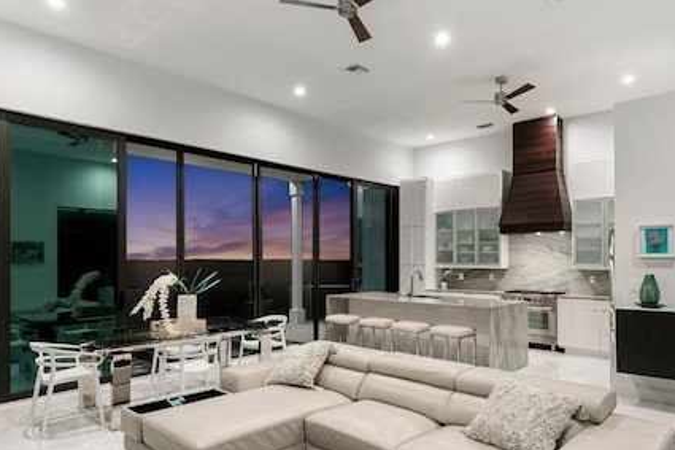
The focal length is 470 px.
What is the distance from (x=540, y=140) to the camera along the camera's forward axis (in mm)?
7383

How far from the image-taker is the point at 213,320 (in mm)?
5087

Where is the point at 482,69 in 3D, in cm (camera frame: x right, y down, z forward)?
(170, -181, 558)

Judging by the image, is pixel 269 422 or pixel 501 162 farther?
pixel 501 162

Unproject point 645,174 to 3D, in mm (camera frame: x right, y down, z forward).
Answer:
(3180, -514, 4773)

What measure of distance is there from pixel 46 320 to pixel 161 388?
1.38 metres

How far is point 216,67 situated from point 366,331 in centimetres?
381

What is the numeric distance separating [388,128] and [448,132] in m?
1.13

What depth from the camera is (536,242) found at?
25.2 ft

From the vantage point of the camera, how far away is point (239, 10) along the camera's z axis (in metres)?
4.37

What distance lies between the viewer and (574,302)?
21.7 ft

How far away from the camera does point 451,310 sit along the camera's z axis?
5.61 metres

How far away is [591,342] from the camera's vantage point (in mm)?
6404

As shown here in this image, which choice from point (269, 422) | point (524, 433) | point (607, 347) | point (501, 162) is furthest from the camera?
point (501, 162)

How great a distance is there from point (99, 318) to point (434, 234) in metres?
5.73

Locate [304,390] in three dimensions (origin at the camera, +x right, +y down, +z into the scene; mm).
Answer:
(-256, 1283, 3523)

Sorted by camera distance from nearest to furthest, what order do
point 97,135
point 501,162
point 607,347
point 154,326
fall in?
point 154,326 < point 97,135 < point 607,347 < point 501,162

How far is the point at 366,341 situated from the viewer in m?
6.30

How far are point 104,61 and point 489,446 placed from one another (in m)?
5.29

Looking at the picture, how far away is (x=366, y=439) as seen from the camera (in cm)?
259

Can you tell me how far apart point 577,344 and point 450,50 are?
4.48 m

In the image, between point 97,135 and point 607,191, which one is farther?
point 607,191

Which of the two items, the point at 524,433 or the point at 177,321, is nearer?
the point at 524,433
